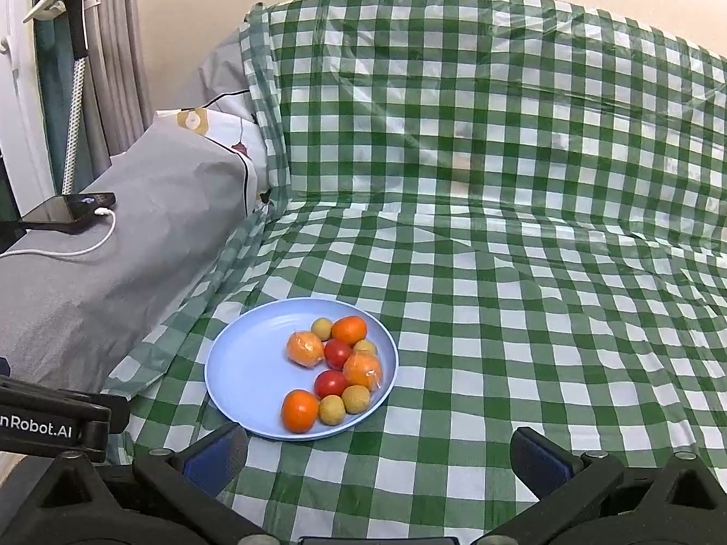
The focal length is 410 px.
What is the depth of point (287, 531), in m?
0.296
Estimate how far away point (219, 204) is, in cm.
56.7
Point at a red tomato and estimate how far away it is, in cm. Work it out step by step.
Location: (329, 381)
Endpoints: (313, 386), (346, 380)
Apparent size = sqrt((346 - 313)**2 + (386 - 380)**2) = 34 px
Physical size ~ 3.2 cm
Distance from the camera = focal length * physical size / apparent size = 410 * 3.2 / 34 = 38.6 cm
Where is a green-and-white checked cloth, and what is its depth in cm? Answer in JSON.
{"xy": [570, 208], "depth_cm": 69.4}
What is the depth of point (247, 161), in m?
0.616
